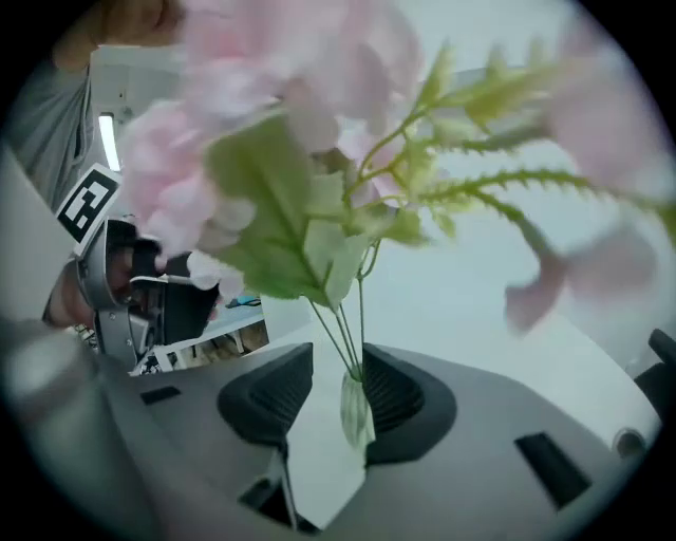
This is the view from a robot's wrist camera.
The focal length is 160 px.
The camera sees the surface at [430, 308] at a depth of 497 mm.
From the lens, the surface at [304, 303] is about 600 mm away.
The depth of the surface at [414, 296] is 529 mm.
